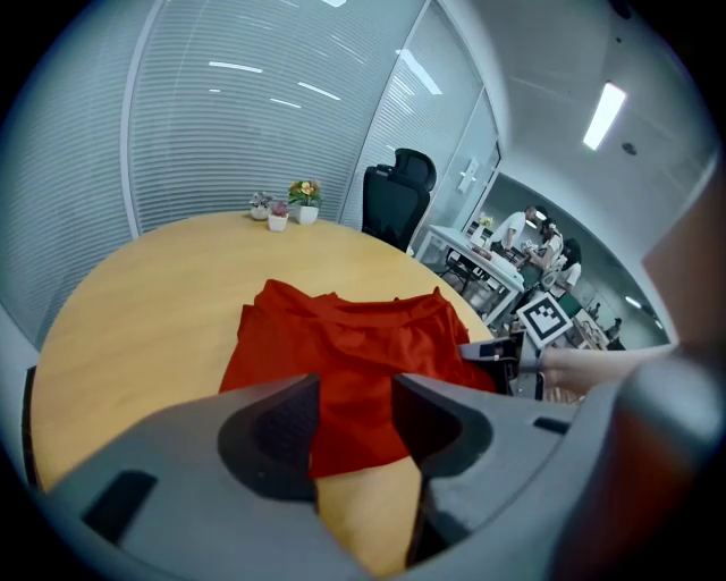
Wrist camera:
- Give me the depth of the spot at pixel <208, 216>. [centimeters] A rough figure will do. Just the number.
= 42
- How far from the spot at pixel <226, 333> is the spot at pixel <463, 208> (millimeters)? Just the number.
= 3091
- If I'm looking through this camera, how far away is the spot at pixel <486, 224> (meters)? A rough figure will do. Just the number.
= 1.62
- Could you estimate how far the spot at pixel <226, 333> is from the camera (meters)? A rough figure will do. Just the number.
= 0.19
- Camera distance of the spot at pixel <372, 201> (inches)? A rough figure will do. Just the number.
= 36
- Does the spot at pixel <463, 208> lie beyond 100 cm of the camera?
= yes
